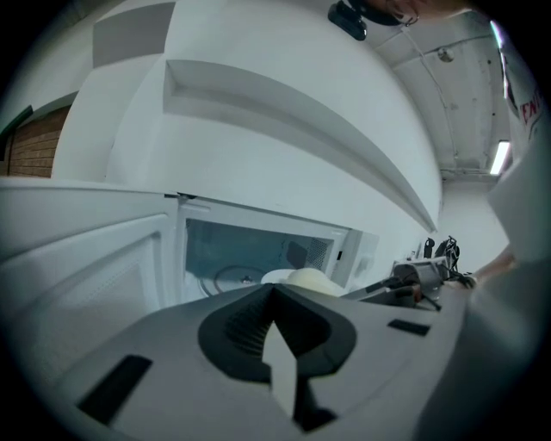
How far does point <248, 262> lie from the point of view of this shot? Report lengths in centimetres. Format: JSON
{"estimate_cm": 45.4}

distance camera point <294, 143>
Report lengths in centimetres. Format: JSON
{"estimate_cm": 54.7}

If I drew a straight line from point <248, 262> to point <264, 141>, how long would it be? Report lengths in centimetres. Format: JSON
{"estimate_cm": 49.4}

What's the distance from my viewpoint to point <337, 141>? Report lengths in centimetres. Format: JSON
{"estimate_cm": 62.7}

What distance is point <207, 316> from the camera at? Report lengths in centimetres. Format: JSON
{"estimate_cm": 5.3}

